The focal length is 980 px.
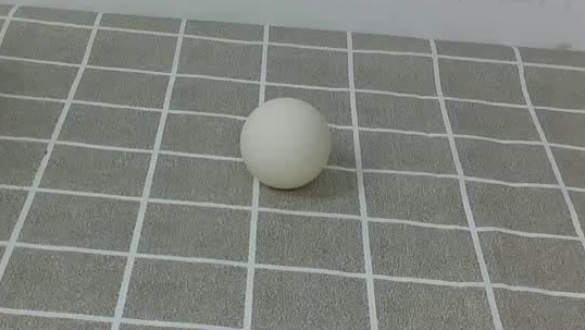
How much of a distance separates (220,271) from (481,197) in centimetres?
13.2

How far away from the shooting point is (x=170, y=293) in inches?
14.58

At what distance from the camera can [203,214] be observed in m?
0.42

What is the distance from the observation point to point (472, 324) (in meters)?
0.37

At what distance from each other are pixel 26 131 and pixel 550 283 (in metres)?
0.24

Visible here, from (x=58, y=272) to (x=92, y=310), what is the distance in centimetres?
2.6

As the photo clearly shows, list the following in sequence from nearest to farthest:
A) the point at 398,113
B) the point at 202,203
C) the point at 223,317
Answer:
the point at 223,317 < the point at 202,203 < the point at 398,113

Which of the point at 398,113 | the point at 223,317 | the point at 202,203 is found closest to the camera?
the point at 223,317

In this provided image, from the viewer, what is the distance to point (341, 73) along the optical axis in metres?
0.54

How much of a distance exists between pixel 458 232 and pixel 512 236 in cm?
2.3

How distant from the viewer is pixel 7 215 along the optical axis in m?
0.40

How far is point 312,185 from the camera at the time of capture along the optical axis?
1.450 ft

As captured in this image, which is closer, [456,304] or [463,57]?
[456,304]

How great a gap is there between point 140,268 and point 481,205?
0.16 metres

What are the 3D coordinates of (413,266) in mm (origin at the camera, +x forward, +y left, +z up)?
(400, -49, -41)

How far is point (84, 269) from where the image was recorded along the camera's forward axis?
0.38m

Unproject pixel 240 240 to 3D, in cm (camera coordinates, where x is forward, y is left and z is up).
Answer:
(40.3, 2.1, -3.1)

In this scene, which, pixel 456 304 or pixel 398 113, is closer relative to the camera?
pixel 456 304

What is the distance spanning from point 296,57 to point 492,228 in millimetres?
171

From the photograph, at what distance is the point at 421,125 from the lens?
49.8 centimetres

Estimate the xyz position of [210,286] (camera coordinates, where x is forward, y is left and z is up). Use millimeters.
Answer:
(375, 31, -47)

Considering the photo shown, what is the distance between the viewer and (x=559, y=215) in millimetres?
442
